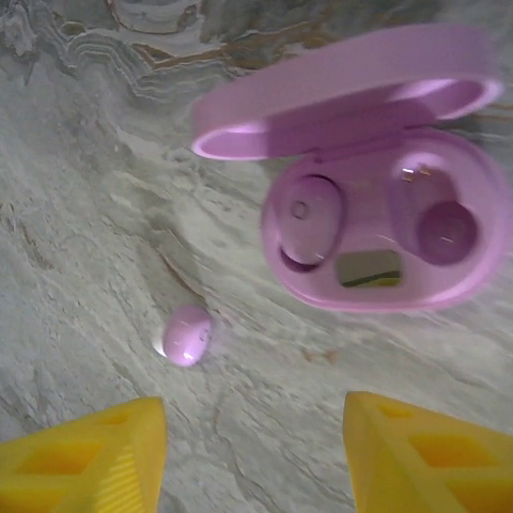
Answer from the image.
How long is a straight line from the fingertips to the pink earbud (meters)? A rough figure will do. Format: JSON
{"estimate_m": 0.05}
